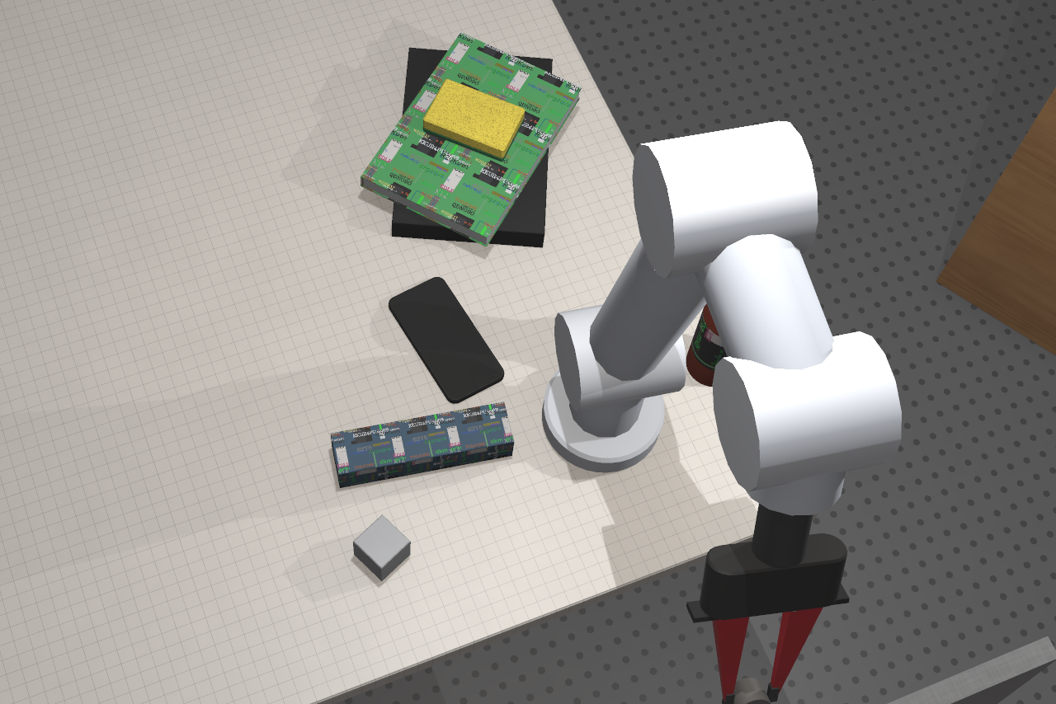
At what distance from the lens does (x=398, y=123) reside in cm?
182.3

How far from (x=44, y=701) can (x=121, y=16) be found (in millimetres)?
857

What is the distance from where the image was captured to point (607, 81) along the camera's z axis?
2.819m

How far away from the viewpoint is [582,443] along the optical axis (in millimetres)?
1672

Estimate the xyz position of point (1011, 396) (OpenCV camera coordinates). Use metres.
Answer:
(0.804, 0.073, 2.583)

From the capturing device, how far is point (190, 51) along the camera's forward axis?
191.3 centimetres

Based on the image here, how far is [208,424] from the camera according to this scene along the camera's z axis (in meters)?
1.689

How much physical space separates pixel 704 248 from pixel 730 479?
62.8 centimetres

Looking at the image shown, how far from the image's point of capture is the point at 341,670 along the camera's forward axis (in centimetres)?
157.6

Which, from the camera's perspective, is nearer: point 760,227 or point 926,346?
point 760,227

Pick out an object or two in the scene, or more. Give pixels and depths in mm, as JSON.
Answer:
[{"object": "phone", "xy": [445, 340], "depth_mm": 1747}, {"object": "book", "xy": [461, 172], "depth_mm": 1797}]

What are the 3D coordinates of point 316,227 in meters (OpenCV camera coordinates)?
(-0.247, -0.145, 1.811)

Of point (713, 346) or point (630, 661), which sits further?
point (630, 661)

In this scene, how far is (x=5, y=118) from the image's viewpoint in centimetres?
184.9

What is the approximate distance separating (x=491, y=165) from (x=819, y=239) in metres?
1.047

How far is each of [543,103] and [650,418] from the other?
0.417m

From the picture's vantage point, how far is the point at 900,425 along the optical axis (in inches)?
44.55

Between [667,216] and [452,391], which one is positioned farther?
[452,391]
